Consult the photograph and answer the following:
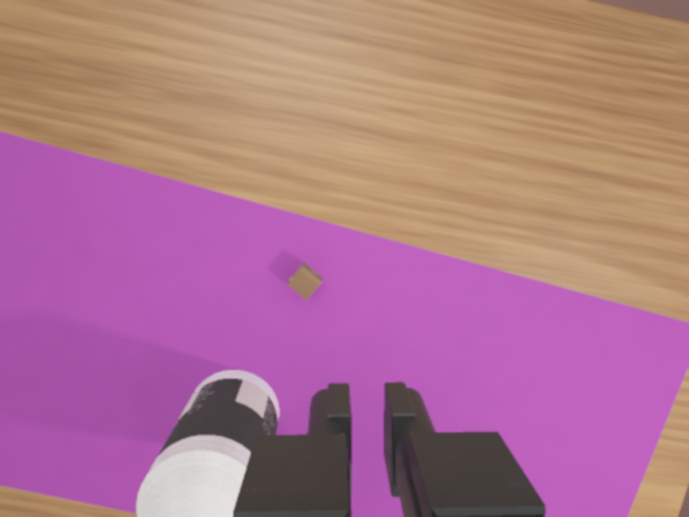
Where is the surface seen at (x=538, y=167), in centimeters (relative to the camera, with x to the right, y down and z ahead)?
(14.4, -6.7, 35.6)

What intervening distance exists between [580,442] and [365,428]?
179 millimetres

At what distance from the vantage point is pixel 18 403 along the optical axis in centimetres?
36.2

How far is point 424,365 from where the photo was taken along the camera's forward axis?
14.81 inches

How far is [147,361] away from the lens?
1.190ft

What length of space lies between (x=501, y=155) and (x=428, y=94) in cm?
6.9

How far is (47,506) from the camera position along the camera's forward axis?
377mm

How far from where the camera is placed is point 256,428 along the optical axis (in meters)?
0.304

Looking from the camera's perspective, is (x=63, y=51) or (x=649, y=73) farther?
(x=649, y=73)

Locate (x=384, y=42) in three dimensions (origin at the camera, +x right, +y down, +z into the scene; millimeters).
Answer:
(28, -151, 336)

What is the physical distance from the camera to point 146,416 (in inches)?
14.55

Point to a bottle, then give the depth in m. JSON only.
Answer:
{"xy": [209, 449], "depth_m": 0.261}

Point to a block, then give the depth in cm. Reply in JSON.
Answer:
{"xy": [304, 280], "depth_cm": 34.2}

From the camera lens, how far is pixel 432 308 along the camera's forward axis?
14.53 inches

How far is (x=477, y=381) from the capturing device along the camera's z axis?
0.381m

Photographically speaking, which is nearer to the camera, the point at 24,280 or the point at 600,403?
the point at 24,280

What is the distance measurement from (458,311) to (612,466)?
0.192 meters

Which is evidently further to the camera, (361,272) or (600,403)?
(600,403)

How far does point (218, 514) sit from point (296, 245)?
0.181 meters
